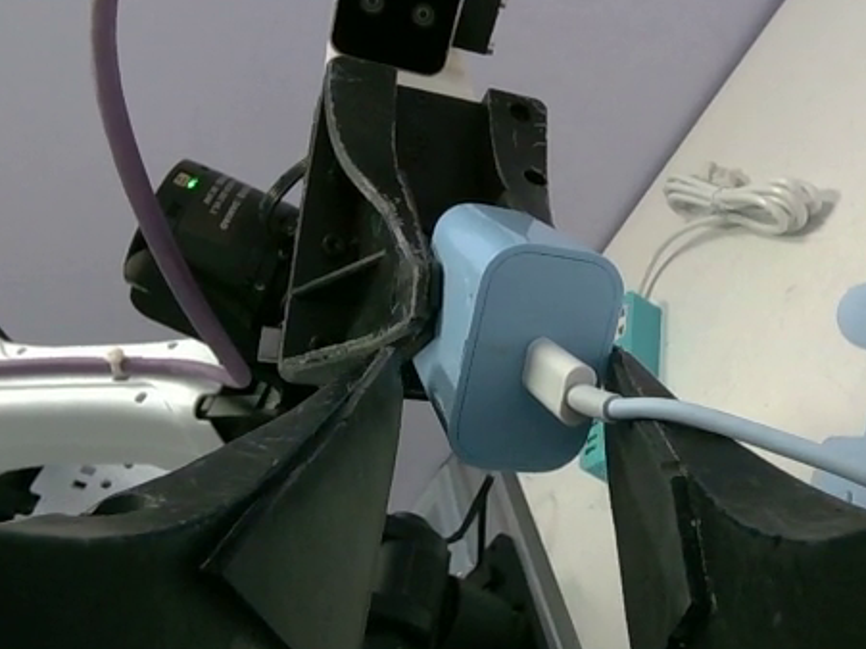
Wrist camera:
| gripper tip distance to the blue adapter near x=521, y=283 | 1 inch. |
